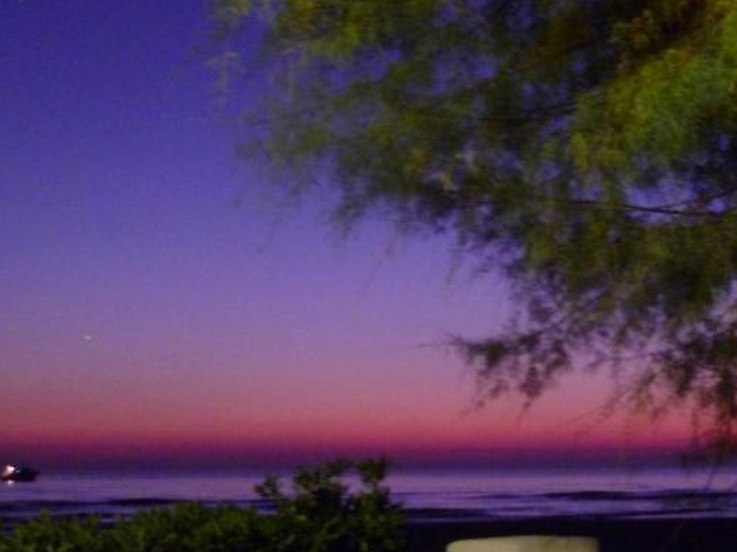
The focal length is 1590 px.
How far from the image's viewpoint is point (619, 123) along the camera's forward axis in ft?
14.2

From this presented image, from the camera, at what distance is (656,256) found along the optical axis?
14.0ft

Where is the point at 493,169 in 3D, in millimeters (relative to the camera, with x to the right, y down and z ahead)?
(366, -311, 4657)

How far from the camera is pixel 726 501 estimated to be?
453 centimetres

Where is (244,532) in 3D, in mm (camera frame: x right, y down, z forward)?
(-350, 729, 4489)

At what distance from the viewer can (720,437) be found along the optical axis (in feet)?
14.3

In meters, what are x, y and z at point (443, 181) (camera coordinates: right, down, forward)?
(0.22, -0.27, 4.64)

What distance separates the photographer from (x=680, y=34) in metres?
4.55

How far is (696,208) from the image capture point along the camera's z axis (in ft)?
14.4

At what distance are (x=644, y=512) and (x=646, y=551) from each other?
16451mm

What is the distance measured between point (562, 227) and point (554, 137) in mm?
273

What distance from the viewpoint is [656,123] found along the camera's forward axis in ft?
13.7

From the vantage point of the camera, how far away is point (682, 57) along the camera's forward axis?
167 inches

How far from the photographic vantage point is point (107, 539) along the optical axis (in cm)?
432

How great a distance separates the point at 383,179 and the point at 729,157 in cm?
104
